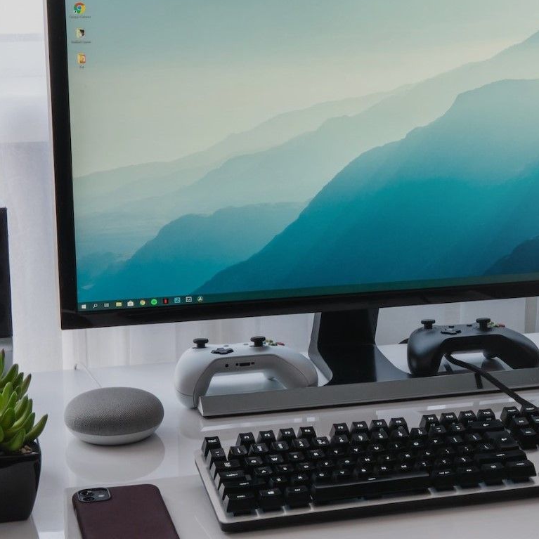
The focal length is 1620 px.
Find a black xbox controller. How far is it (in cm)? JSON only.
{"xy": [469, 339], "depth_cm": 178.2}
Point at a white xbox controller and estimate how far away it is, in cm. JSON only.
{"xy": [239, 362], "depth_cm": 169.6}
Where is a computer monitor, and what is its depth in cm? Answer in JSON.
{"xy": [343, 136], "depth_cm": 168.5}
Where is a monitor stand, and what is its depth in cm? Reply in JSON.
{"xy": [365, 374], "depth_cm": 174.1}
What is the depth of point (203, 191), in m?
1.651
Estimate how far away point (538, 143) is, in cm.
175.3
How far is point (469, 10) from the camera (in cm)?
170.5
